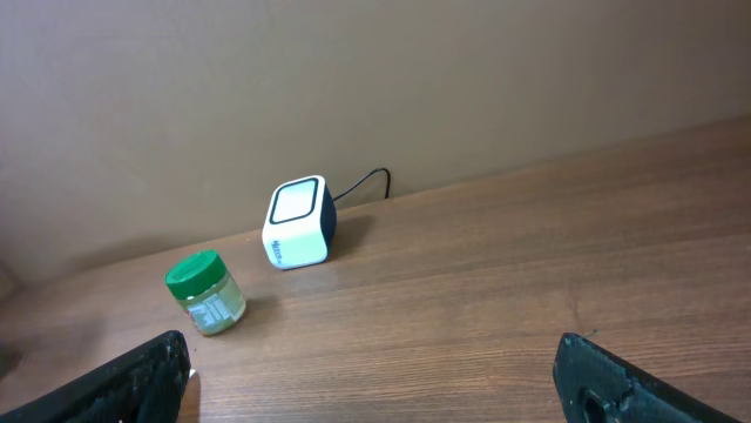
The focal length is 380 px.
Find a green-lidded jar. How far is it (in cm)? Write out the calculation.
Location: (202, 286)
Edge pixels: (186, 259), (228, 327)
Size in the image = √((228 − 186)² + (327 − 259)²) = 80 px
Real size ≈ 9.6 cm
Distance = focal length × real size ÷ size in the image = 380 × 9.6 ÷ 80 = 45.6 cm
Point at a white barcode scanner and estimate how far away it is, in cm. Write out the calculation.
Location: (300, 216)
Edge pixels: (262, 230), (336, 215)
Size in the image = √((336 − 262)² + (230 − 215)²) = 76 px
Real size ≈ 10.7 cm
Distance = focal length × real size ÷ size in the image = 380 × 10.7 ÷ 76 = 53.5 cm
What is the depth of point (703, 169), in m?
0.437
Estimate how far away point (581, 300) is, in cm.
32.7
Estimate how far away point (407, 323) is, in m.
0.368
